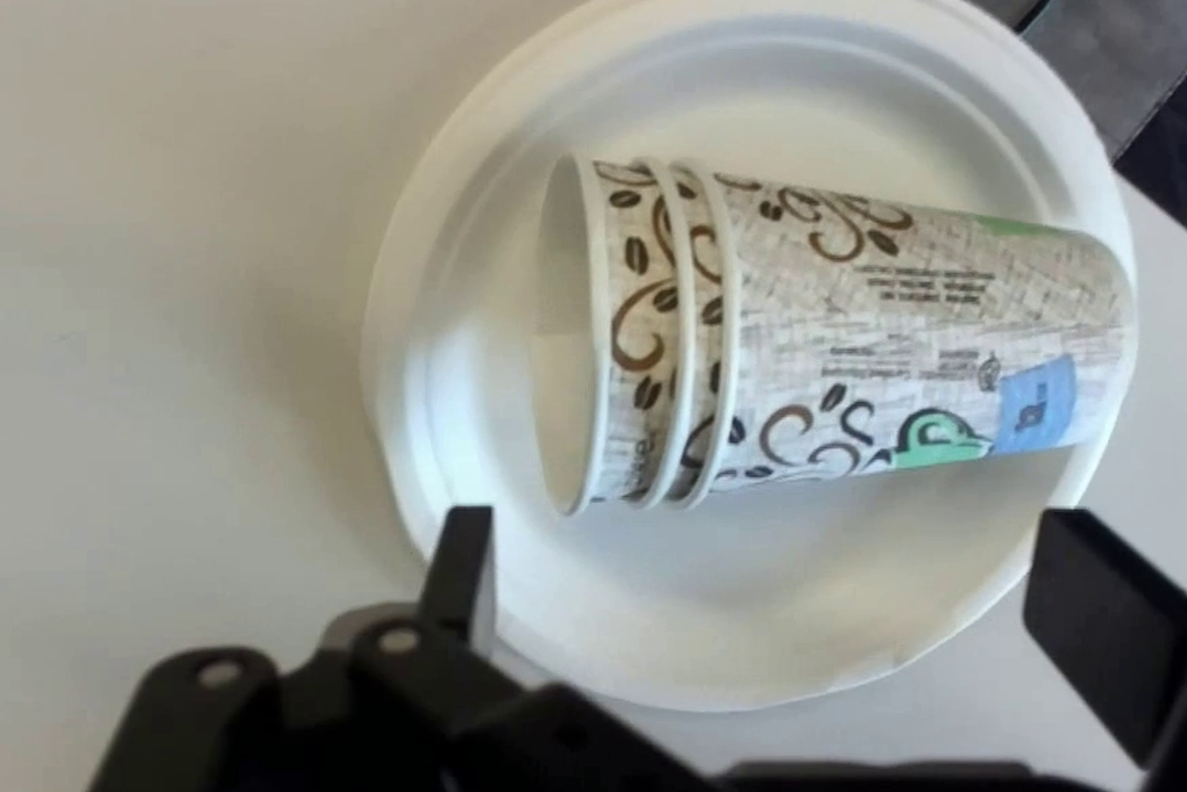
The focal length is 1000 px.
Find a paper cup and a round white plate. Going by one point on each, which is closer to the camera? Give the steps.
Paper cup: at (615, 304), depth ≈ 21.5 cm
Round white plate: at (803, 71), depth ≈ 26.9 cm
Comparison: 21.5 < 26.9
Answer: paper cup
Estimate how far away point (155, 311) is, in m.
0.291
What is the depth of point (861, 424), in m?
0.237
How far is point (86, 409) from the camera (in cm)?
30.0
